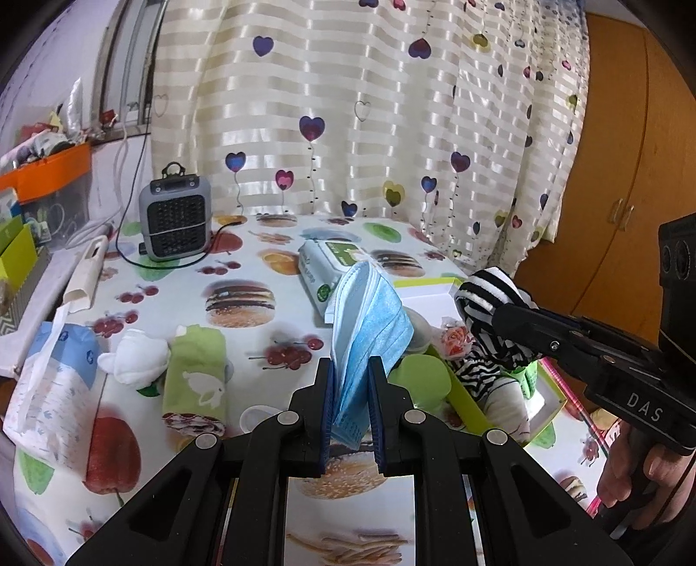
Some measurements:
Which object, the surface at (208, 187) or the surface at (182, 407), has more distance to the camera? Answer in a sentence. The surface at (208, 187) is the farther one.
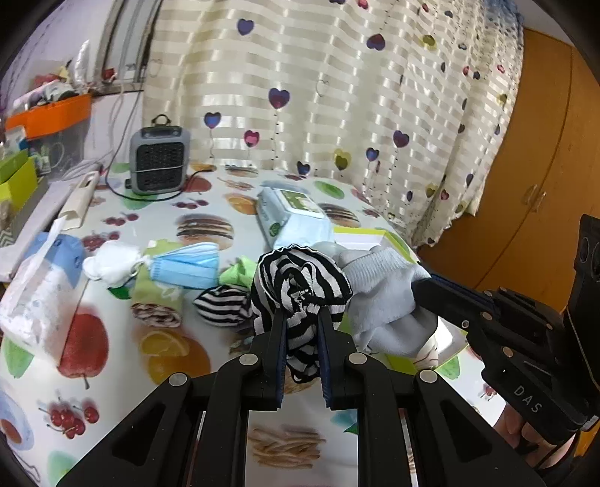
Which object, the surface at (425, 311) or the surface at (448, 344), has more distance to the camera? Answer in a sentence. The surface at (448, 344) is the farther one.
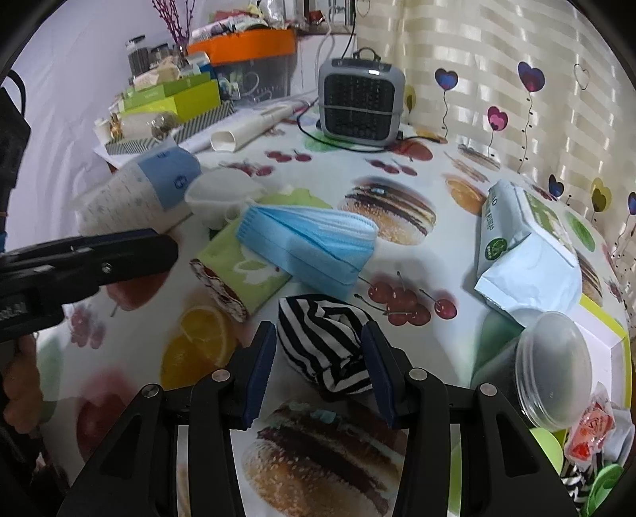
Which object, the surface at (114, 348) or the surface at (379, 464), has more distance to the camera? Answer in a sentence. The surface at (114, 348) is the farther one.
